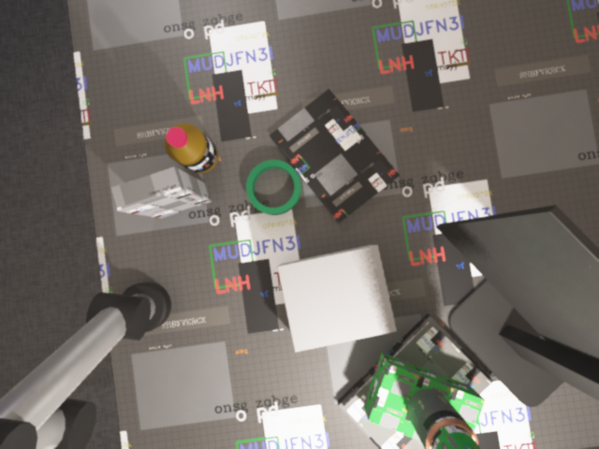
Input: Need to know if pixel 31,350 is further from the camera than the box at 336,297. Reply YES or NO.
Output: YES
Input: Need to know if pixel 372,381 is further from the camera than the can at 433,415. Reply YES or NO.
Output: YES
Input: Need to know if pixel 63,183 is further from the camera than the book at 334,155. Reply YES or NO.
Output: YES
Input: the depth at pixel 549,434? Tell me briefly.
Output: It's roughly 75 cm from the lens.
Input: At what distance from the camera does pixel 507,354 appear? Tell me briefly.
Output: Estimated at 75 cm.
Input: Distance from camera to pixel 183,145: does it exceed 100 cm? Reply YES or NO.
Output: NO
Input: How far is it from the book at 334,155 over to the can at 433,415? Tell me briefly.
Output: That's roughly 45 cm.
